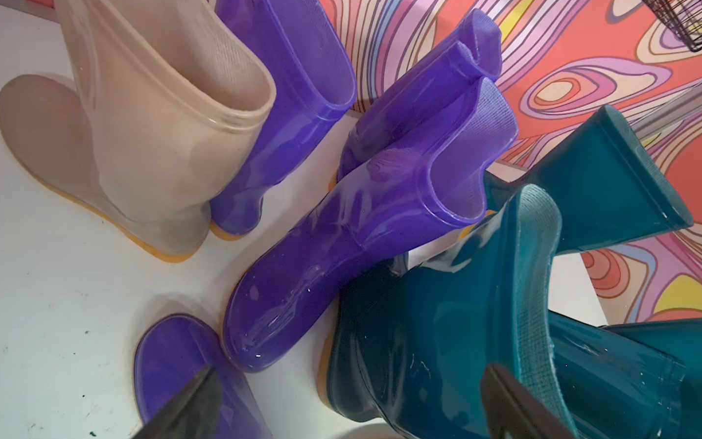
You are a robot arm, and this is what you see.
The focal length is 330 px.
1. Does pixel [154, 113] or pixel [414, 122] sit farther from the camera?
That would be pixel [414, 122].
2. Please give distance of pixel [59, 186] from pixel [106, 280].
approx 9.9 centimetres
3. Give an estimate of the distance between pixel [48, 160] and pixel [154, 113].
roughly 25.3 centimetres
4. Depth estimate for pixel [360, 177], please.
30.9 centimetres.
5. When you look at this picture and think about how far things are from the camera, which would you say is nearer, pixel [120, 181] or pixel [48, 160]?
Pixel [120, 181], by the look of it.
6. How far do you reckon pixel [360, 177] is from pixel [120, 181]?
About 19.1 centimetres apart.
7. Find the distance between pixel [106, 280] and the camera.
It's about 32.7 centimetres away.
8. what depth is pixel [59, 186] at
Approximately 32.3 centimetres.
